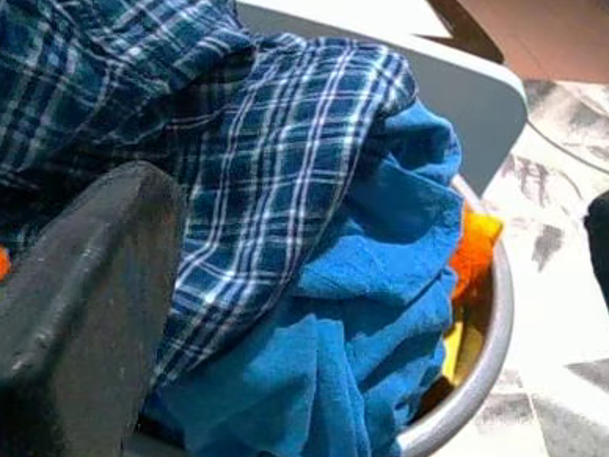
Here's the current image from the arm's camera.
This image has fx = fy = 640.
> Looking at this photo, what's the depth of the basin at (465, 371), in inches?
15 inches
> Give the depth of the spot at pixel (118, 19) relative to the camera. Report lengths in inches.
9 inches
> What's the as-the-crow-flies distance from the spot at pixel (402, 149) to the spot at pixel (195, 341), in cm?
14 centimeters
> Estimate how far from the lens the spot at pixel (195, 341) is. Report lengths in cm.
24 centimeters
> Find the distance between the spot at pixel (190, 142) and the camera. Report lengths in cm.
28 centimeters
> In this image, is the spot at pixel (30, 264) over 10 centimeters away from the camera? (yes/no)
No
